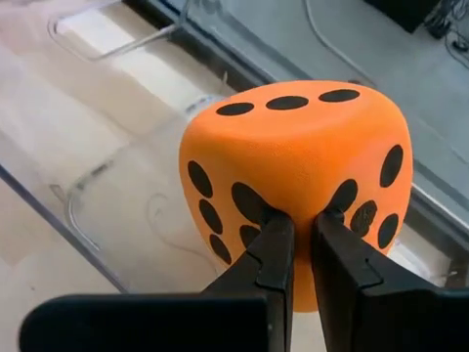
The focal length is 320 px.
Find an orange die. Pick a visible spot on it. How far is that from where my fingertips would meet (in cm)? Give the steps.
Where the fingertips would meet: pixel (306, 228), depth ≈ 10.9 cm
Orange die: pixel (295, 148), depth ≈ 10.0 cm
Ahead = object depth − fingertip depth = 10.0 − 10.9 = -0.9 cm
Right of the fingertips ≈ -0.4 cm
Down from the fingertips ≈ -2.7 cm
Straight-line distance = √(ahead² + right² + down²) = √((-0.9)² + (-0.4)² + (-2.7)²) = 2.9 cm
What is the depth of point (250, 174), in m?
0.104
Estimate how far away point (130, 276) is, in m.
0.171
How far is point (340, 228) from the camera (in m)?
0.090
